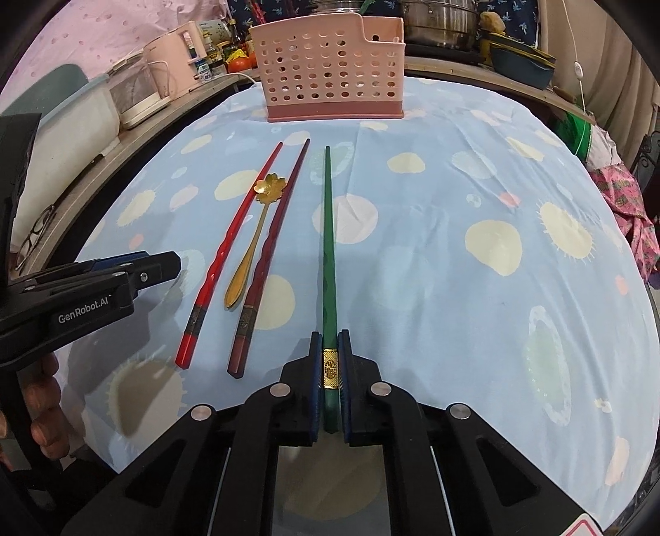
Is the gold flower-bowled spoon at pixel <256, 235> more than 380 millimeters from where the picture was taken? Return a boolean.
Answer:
false
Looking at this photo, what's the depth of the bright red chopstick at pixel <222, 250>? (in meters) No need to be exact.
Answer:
approximately 0.17 meters
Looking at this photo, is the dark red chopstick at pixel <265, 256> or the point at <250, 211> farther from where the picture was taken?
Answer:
the point at <250, 211>
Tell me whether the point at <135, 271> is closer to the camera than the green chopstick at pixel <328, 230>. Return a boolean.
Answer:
true
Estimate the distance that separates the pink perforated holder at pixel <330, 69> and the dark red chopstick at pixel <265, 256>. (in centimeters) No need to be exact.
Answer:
approximately 24 centimeters
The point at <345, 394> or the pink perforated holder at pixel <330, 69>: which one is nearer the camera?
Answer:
the point at <345, 394>
